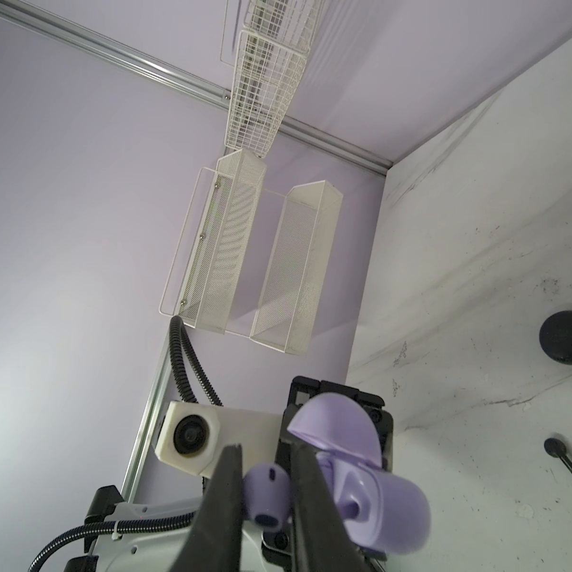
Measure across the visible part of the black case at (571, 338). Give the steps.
Actual size ≈ 5.0 cm
Edge pixels: (571, 310), (571, 365)
Size in the image = 365 - 310 = 55 px
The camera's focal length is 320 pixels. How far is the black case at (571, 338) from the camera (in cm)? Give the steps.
Distance = focal length · actual size / size in the image = 320 · 5.0 / 55 = 29.1 cm
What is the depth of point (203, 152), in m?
0.748
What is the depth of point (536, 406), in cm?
33.5
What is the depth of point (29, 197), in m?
0.669
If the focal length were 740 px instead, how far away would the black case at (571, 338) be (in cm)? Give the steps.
Distance = focal length · actual size / size in the image = 740 · 5.0 / 55 = 67.3 cm
